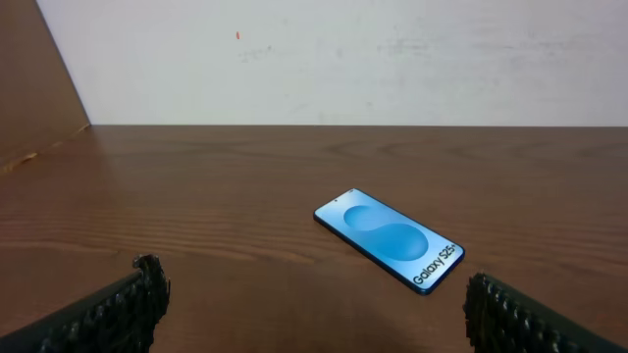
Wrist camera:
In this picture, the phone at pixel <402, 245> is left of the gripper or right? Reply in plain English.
Right, I think.
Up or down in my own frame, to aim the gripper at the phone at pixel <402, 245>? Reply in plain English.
It's down in the gripper's frame.
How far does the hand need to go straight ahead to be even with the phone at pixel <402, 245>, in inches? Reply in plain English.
Still 7.7 inches.
